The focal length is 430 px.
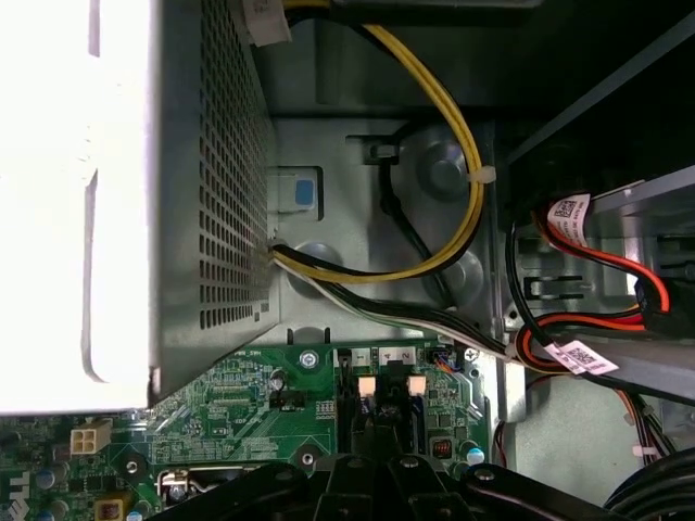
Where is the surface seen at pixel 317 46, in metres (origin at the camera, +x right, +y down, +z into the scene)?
(-0.010, -0.076, 0.146)

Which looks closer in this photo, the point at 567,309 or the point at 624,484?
the point at 624,484

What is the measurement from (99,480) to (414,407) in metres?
0.138

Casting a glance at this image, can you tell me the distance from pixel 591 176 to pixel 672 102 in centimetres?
3.1

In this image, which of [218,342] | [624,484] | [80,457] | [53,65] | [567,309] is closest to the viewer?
[53,65]

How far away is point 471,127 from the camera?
0.684 feet

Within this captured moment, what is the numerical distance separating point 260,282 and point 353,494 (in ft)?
0.237

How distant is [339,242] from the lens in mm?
207

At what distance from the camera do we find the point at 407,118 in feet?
0.696

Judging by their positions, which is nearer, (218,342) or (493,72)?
(218,342)

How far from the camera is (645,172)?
120 mm

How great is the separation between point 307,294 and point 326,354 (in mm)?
30

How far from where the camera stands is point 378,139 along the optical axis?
21.1cm

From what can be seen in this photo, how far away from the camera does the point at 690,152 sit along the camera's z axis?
10.6 centimetres

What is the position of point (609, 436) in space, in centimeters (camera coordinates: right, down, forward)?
(13.3, 8.6, 21.5)

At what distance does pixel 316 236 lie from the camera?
0.207 metres

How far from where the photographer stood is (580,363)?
0.409ft

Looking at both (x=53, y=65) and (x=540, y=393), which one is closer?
(x=53, y=65)

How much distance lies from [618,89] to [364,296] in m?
0.125

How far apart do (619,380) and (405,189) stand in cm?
12.1

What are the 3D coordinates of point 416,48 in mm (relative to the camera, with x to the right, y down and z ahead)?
(24, -74, 145)

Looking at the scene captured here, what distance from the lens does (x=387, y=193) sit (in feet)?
0.681

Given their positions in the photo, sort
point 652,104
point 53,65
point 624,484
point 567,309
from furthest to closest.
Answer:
point 567,309, point 624,484, point 652,104, point 53,65
